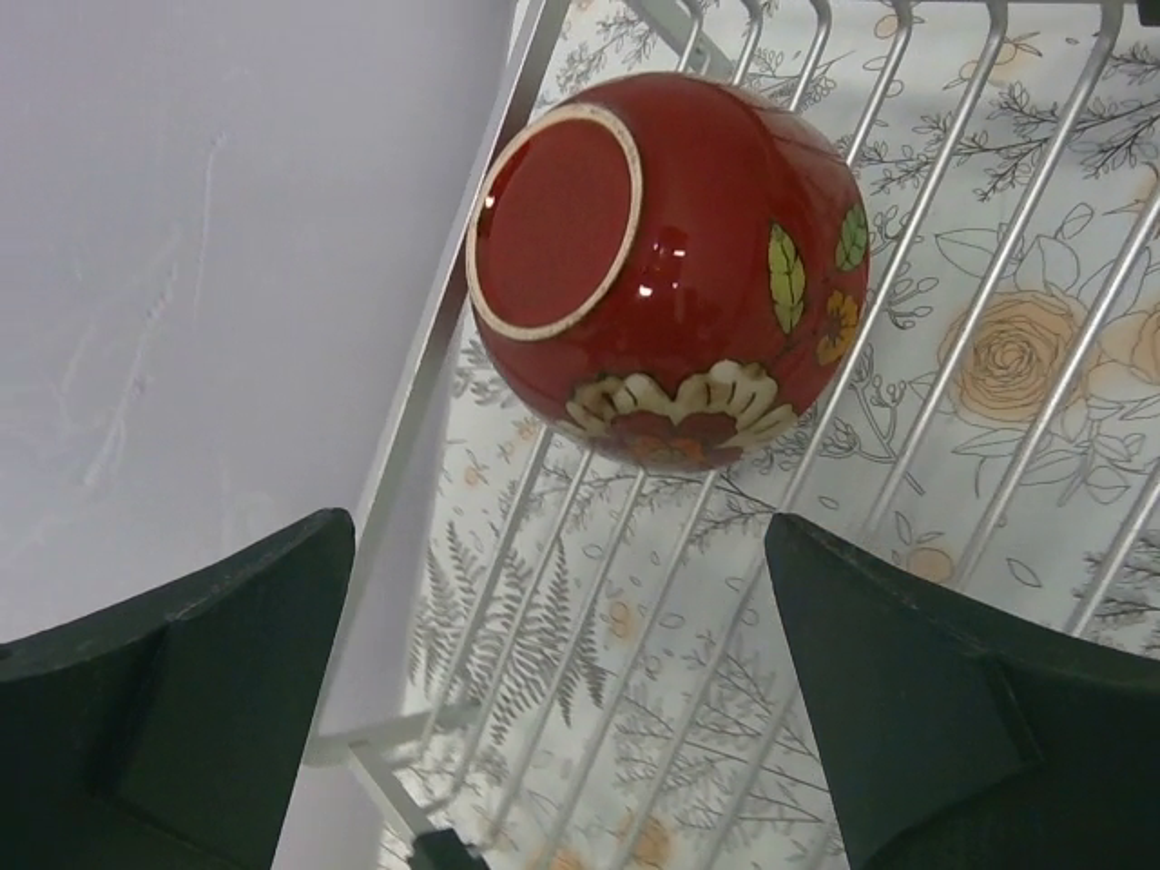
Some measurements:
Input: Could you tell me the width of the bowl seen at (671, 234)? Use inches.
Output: Somewhere near 4.1 in.
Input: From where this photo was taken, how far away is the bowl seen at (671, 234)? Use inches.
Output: It's about 6.2 in away.
